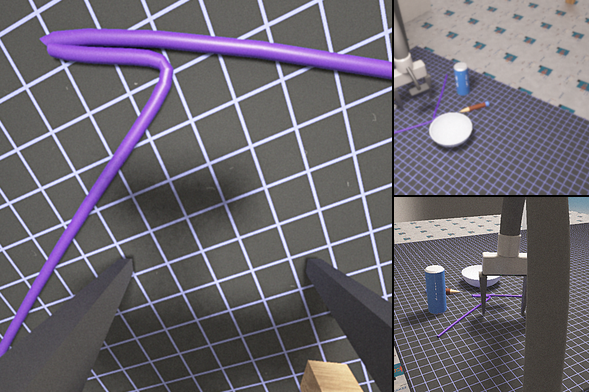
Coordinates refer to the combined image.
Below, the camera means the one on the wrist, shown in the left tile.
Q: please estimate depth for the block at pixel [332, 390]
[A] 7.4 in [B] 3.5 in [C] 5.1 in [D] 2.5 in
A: C
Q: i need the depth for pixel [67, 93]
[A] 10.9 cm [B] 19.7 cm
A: A
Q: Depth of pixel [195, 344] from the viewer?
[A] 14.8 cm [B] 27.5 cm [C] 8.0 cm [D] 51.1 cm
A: A
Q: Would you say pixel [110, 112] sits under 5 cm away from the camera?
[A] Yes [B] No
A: B
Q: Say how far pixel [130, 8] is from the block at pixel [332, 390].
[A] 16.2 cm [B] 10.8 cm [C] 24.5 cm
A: C
